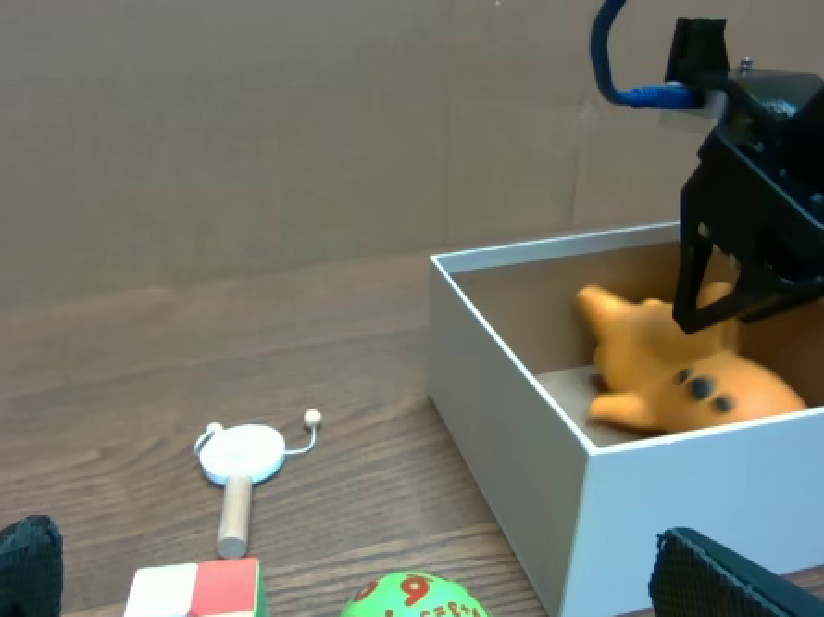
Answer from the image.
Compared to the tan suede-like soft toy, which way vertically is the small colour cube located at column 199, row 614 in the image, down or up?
down
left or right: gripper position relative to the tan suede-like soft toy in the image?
left
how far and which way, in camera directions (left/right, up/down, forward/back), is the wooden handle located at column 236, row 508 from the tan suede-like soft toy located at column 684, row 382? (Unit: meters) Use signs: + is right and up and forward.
-0.237, -0.065, -0.006
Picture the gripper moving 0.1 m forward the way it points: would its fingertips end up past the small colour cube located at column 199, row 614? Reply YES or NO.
YES
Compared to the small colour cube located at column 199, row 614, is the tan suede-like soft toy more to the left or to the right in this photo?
right
